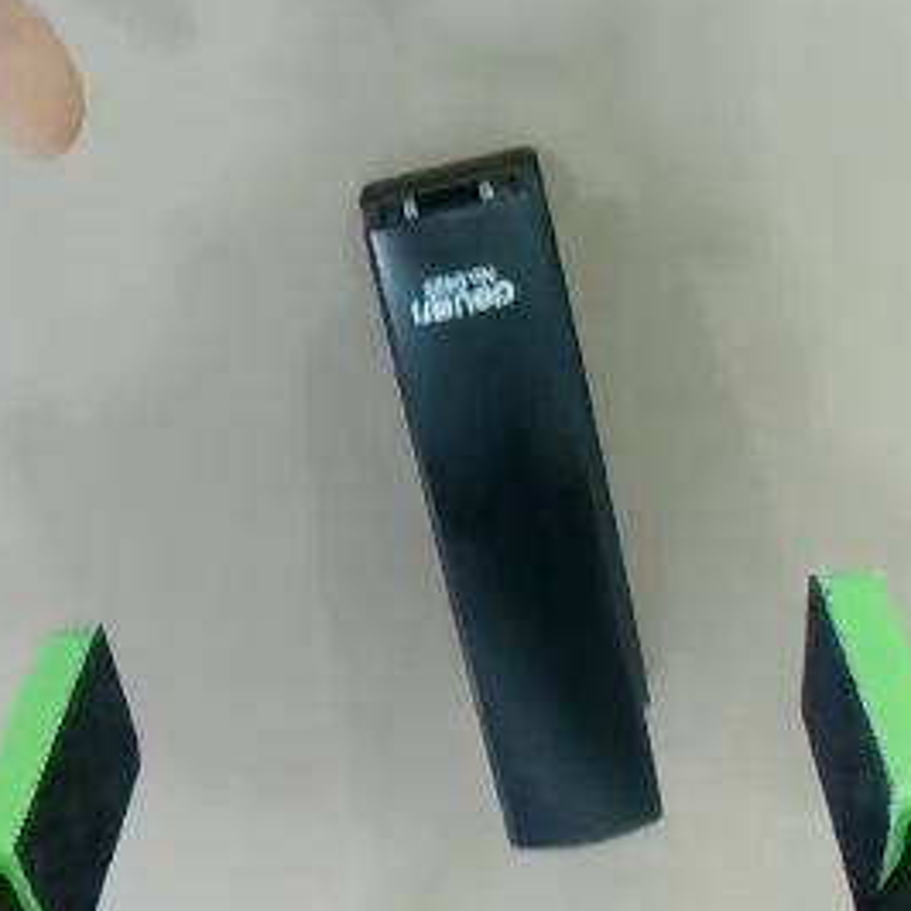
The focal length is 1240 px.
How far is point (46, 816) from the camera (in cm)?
11.2
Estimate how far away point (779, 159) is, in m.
0.219
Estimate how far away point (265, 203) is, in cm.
23.0
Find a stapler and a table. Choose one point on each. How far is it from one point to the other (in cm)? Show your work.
Stapler: pixel (512, 488), depth ≈ 19.2 cm
Table: pixel (888, 59), depth ≈ 21.2 cm
Offset in the image plane ≈ 10.4 cm
Depth offset = 21.2 - 19.2 = 2.0 cm
Distance = √(offset in the image plane² + depth offset²) = √(10.4² + 2.0²) = 10.6 cm
